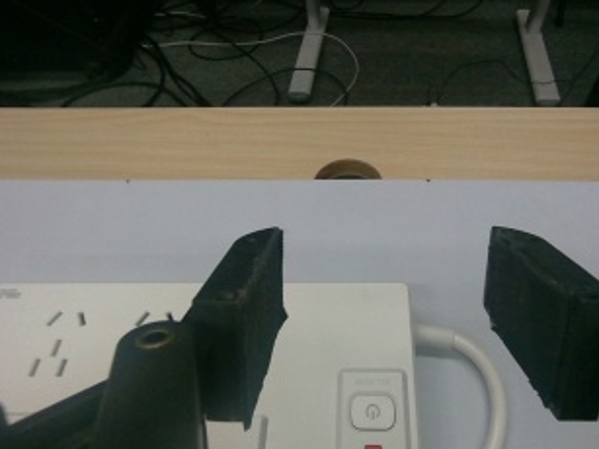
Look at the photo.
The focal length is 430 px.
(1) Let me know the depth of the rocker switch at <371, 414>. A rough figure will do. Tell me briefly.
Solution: The rocker switch at <371, 414> is at a depth of 17 cm.
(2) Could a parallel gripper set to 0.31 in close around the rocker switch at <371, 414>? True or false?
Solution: False
